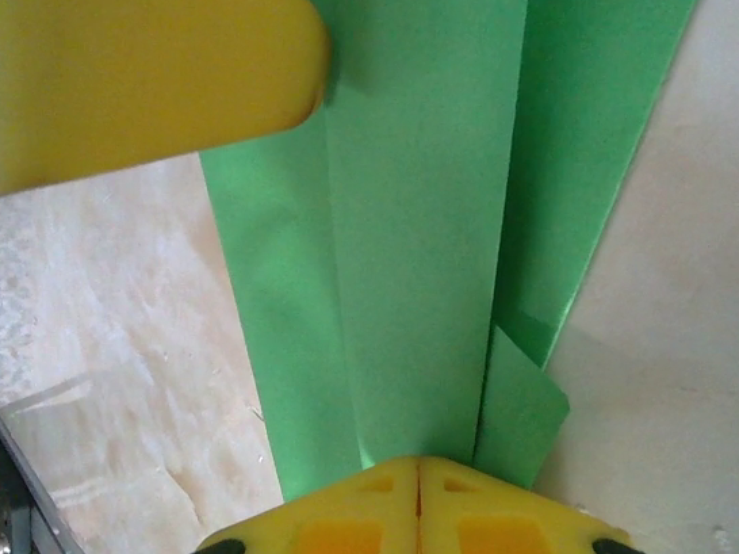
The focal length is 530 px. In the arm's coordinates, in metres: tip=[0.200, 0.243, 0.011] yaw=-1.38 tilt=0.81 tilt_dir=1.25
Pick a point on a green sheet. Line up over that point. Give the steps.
Green sheet: pixel (359, 217)
Going straight down, the gripper lands at: (433, 478)
Error right in the picture ≈ -0.009 m
Error up in the picture ≈ 0.048 m
Picture right, in the arm's axes = (cos(yaw), sin(yaw)) = (cos(-1.38), sin(-1.38)) = (0.190, -0.982)
Picture up, in the arm's axes = (-sin(yaw), cos(yaw)) = (0.982, 0.190)
Move = error right × picture right + error up × picture up = -0.009 × (0.190, -0.982) + 0.048 × (0.982, 0.190) = (0.045, 0.018) m
New position = tip + move = (0.200, 0.243) + (0.045, 0.018) = (0.245, 0.261) m
Distance to move = √(0.045² + 0.018²) = 0.048 m
Lined up before the move (within 0.02 m)? 0.048 ≥ 0.02, so no
